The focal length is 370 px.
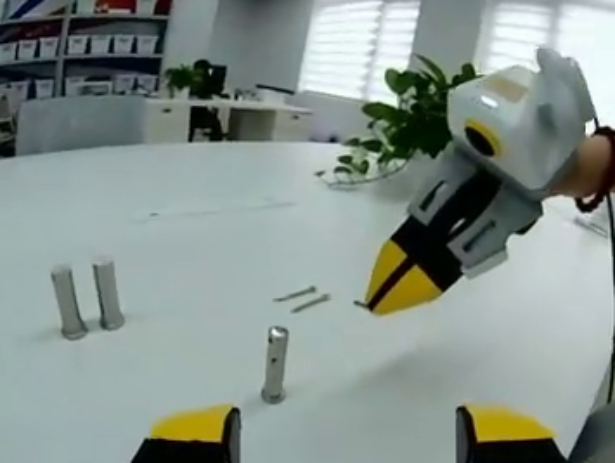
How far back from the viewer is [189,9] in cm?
429.4

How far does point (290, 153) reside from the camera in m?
1.14

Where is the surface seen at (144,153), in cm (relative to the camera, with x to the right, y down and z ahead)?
(-44.9, -21.6, 92.5)

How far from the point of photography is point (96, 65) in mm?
3835

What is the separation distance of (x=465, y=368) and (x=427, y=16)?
10.198 feet

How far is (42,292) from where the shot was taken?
314 millimetres

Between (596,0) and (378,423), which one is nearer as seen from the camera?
(378,423)

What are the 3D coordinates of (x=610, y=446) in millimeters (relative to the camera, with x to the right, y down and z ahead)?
(254, 182, 190)

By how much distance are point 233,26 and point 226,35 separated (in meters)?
0.18

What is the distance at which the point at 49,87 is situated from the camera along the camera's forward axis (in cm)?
353.8

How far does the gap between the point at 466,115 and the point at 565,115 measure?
54 mm

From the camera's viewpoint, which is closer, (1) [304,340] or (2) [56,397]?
(2) [56,397]

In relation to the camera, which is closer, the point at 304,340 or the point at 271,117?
the point at 304,340

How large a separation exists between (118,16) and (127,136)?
4153mm

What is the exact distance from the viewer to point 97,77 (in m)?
3.90

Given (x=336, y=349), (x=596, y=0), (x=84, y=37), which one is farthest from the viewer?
(x=84, y=37)

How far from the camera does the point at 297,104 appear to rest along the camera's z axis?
163.36 inches

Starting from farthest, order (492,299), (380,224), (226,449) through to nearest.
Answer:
(380,224), (492,299), (226,449)

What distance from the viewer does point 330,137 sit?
3747 millimetres

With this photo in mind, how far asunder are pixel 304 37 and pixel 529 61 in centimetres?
284.7

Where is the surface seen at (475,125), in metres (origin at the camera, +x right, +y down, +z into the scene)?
(0.088, -0.057, 0.175)

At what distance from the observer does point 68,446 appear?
173 millimetres

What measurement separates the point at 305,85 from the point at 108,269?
4209mm
